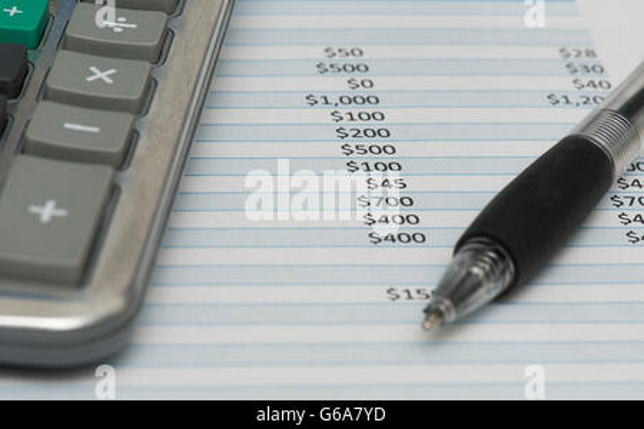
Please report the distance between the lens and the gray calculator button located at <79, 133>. 212 millimetres.
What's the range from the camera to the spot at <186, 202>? 235 millimetres.
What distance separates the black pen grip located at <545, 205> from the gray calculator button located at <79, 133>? 73 millimetres.
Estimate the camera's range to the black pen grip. 222 millimetres.
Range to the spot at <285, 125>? 251 millimetres.
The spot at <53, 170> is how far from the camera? 208 millimetres.
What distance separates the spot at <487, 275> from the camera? 211 millimetres.
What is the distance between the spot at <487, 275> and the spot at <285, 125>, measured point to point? 56 millimetres.
